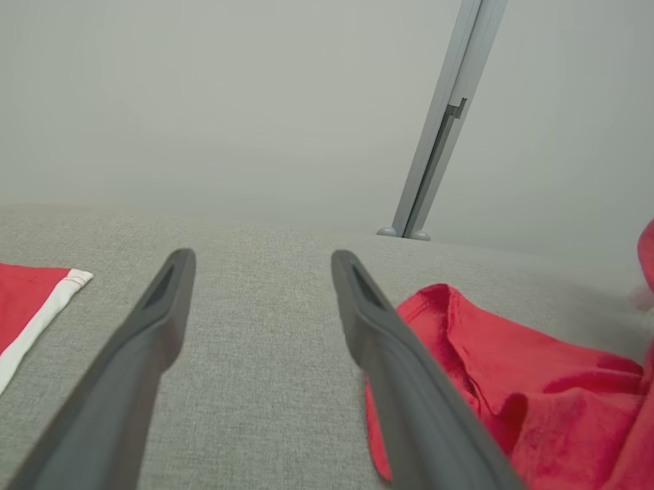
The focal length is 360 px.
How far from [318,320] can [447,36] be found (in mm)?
537

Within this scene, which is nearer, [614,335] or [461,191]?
[614,335]

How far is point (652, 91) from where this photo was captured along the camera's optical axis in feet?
2.17

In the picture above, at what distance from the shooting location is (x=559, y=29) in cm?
60.0

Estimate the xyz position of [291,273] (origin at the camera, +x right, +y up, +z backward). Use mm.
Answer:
(-32, -26, -317)

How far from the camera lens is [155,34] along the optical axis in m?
0.53

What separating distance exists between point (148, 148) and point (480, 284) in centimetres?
57.7

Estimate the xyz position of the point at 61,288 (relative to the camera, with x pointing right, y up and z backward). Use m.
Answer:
(-0.192, -0.033, -0.237)

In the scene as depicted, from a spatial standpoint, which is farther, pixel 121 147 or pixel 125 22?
pixel 121 147

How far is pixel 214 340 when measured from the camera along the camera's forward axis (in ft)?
0.76

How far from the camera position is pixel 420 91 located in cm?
62.6

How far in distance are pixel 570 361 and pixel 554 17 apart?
0.57 metres

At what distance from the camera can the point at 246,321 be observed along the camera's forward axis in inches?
9.99

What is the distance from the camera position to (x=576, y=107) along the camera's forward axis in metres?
0.67

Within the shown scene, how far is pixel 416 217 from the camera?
752 mm

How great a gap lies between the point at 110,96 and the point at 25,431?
58.4 centimetres
